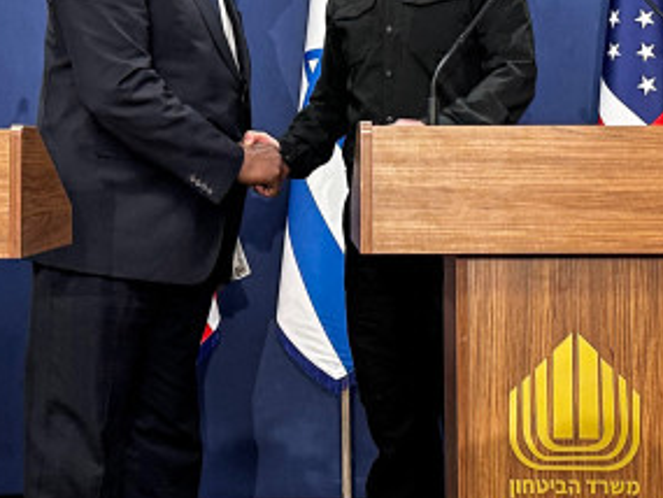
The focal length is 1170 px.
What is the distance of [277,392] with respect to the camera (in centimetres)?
385

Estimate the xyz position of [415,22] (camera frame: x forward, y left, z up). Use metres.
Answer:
(2.46, -0.17, 0.47)

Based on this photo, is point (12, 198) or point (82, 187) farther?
point (82, 187)

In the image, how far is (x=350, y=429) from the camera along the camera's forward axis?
3.65 metres

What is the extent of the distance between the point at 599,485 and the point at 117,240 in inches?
35.8

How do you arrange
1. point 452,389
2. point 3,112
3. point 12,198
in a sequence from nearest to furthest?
point 12,198, point 452,389, point 3,112

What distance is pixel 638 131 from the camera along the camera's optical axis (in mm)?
1791

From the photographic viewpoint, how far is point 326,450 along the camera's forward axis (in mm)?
3861

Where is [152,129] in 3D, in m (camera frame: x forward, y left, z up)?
(2.05, 0.32, 0.21)

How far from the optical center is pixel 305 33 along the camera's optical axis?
377 cm

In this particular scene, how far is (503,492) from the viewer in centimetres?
184

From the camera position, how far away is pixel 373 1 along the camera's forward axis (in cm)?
252

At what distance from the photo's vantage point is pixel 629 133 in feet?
5.87

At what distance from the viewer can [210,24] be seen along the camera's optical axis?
88.4 inches

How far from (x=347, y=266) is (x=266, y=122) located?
56.7 inches

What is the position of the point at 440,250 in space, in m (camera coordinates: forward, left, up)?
(1.77, -0.16, 0.00)

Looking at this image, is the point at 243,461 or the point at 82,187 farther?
the point at 243,461

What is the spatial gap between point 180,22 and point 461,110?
0.57 m

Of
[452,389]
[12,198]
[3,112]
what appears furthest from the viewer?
[3,112]

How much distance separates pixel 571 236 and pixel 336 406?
2.17m

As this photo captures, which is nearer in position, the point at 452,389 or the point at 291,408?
the point at 452,389

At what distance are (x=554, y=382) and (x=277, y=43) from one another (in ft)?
7.30

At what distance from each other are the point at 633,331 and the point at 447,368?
11.7 inches
